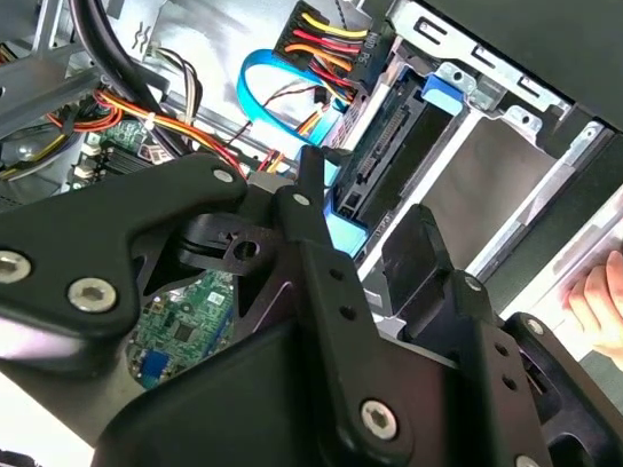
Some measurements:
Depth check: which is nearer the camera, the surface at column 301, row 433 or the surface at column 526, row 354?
the surface at column 301, row 433
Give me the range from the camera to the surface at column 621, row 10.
~15.1 cm
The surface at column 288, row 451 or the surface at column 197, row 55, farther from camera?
the surface at column 197, row 55
